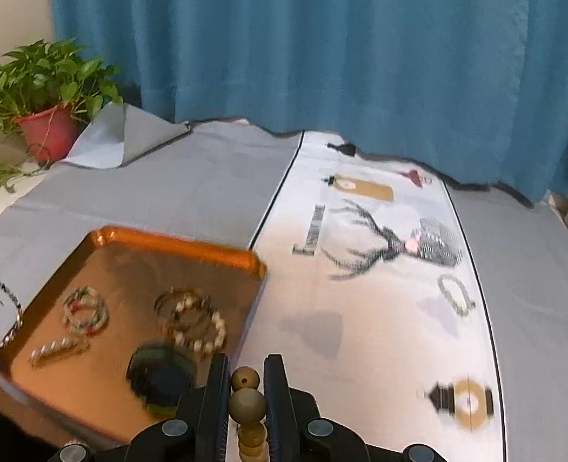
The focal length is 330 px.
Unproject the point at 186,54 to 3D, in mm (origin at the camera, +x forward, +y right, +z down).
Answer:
(637, -198, -393)

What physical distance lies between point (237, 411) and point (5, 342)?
329 mm

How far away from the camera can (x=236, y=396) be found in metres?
0.102

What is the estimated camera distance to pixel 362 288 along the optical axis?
0.379 m

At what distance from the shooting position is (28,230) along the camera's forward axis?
0.432 meters

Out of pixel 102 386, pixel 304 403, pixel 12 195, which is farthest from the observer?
pixel 12 195

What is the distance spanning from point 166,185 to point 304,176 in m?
0.244

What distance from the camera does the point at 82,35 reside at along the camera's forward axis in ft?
2.116

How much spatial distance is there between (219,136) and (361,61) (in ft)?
1.164

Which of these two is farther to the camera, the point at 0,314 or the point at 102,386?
the point at 0,314

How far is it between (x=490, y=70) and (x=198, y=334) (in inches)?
25.06

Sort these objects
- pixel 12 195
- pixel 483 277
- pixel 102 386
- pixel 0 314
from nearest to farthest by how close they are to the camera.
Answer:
pixel 102 386, pixel 0 314, pixel 483 277, pixel 12 195

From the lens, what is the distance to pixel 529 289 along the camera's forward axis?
40.1 centimetres

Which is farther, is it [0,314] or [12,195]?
[12,195]

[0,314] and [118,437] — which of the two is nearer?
[118,437]

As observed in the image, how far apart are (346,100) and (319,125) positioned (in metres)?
0.092

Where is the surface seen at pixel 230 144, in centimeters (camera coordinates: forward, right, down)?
(70.3, -11.2, -18.9)

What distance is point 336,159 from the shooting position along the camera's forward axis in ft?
2.205

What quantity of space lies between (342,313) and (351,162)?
403mm

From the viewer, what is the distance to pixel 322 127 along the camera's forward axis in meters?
0.735

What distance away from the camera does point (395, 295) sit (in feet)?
1.230

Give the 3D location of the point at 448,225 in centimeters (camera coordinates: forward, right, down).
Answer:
(51.3, 27.6, -1.7)

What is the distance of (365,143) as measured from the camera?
65.8cm
